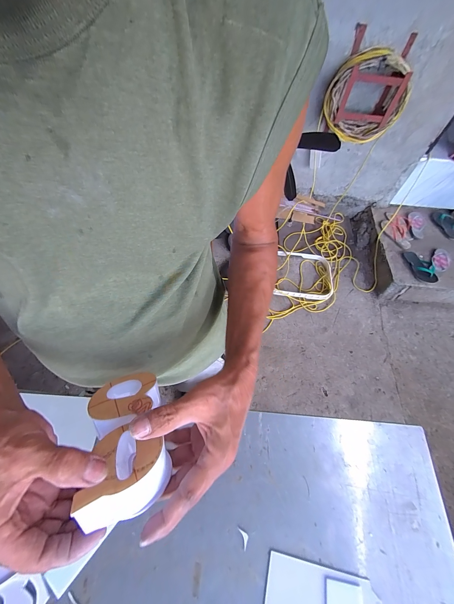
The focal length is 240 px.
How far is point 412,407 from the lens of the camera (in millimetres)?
1186

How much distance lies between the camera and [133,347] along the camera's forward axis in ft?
0.96

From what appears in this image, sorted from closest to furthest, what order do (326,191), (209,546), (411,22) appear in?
(209,546) < (411,22) < (326,191)

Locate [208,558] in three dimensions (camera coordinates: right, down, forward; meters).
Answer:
(-0.028, 0.392, 0.364)

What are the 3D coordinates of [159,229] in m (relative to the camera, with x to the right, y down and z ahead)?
(-0.063, -0.067, 0.222)

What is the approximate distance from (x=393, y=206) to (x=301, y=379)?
1244mm

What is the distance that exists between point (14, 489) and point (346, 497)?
0.47 m

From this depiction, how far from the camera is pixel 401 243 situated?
1437 mm

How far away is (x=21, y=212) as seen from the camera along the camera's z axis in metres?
0.17

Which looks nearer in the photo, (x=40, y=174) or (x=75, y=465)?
(x=40, y=174)

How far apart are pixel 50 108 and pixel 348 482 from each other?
23.34 inches

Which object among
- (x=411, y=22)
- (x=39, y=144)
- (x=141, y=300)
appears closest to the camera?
(x=39, y=144)

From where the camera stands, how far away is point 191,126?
16.3 cm

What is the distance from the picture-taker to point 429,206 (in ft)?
4.92

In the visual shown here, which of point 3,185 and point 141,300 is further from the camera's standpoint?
point 141,300

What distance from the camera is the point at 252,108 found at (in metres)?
0.17

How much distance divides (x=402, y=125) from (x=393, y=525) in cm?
153.5

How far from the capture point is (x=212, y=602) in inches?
13.45

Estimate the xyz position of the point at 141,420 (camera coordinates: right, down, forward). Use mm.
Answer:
(-77, 107, 214)

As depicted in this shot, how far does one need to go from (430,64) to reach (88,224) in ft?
4.96

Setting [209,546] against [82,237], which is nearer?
[82,237]

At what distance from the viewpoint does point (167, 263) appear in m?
0.27

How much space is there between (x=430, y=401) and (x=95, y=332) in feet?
5.17
